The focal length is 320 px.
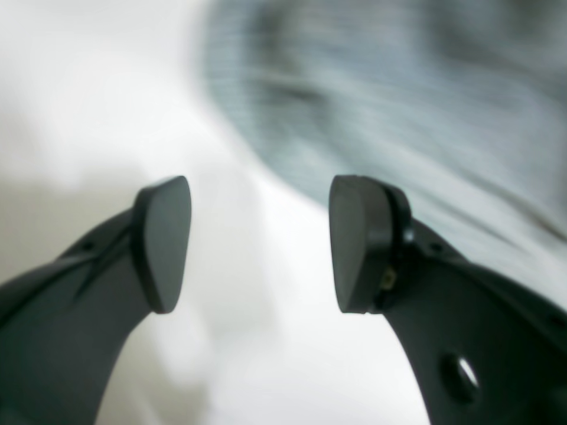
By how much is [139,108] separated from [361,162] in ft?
0.39

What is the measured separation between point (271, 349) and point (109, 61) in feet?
0.51

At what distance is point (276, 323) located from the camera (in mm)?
132

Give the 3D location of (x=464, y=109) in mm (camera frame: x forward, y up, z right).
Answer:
(217, 68, 119)

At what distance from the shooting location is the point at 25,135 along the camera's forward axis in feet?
0.42

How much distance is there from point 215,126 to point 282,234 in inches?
2.51

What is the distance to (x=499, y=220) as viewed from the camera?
7.84 inches

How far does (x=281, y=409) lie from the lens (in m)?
0.12

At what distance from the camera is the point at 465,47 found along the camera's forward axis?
0.22 m

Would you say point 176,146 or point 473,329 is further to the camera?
point 176,146

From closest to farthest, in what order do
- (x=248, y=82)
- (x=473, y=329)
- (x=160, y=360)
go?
(x=473, y=329), (x=160, y=360), (x=248, y=82)

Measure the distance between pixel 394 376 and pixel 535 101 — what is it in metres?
0.21

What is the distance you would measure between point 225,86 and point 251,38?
4.3 centimetres

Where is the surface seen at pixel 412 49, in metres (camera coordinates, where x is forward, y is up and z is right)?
(0.217, 0.108, 0.085)

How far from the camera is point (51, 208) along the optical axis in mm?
120

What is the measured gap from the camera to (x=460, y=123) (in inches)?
8.41

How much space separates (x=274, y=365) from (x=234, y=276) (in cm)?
3.8

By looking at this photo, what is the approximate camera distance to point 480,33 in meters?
0.23

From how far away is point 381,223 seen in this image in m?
0.08

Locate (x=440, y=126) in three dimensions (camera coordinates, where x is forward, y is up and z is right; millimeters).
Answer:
(209, 55, 100)

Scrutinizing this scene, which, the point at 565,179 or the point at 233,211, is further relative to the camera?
the point at 565,179

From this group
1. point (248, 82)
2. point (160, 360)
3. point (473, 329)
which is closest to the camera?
point (473, 329)

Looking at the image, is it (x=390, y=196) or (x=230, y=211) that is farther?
(x=230, y=211)
